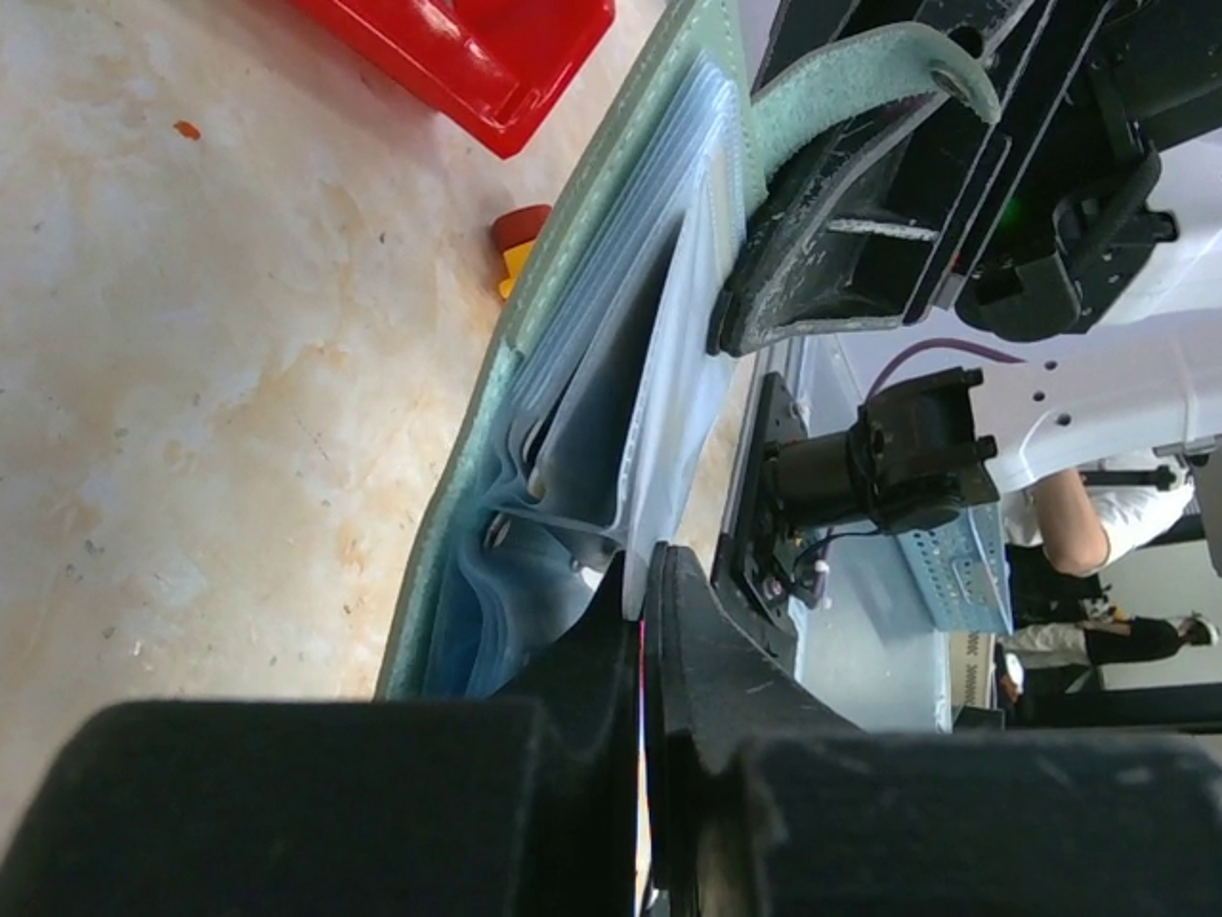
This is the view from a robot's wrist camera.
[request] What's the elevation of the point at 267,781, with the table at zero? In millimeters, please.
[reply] 166
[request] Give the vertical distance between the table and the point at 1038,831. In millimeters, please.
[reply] 193
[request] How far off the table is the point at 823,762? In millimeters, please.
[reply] 185
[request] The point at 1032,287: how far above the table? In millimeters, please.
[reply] 195
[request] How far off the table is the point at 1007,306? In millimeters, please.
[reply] 185
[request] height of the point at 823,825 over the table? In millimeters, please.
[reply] 185
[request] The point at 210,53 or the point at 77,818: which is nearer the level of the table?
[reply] point at 210,53
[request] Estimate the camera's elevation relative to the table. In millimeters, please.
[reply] 197
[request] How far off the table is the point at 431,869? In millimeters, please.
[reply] 172
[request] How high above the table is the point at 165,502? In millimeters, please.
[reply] 0
